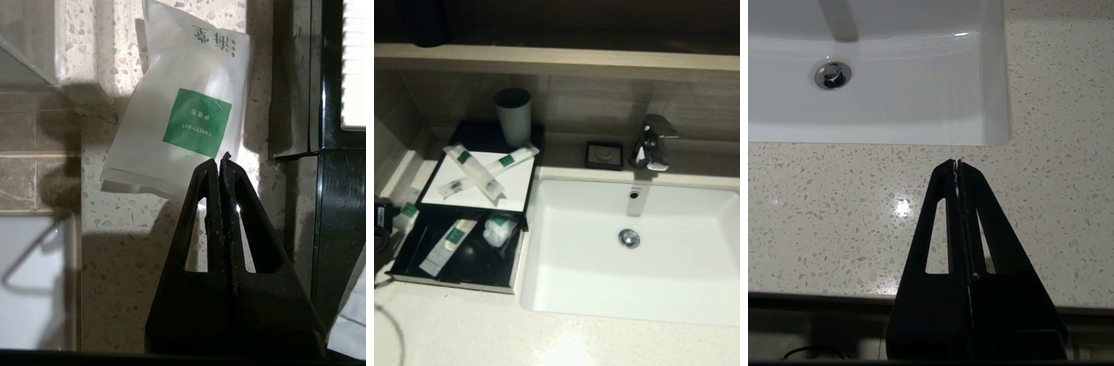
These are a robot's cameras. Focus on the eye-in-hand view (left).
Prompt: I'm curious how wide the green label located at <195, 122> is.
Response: Something like 2.9 cm.

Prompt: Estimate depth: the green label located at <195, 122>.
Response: Somewhere near 16.5 cm.

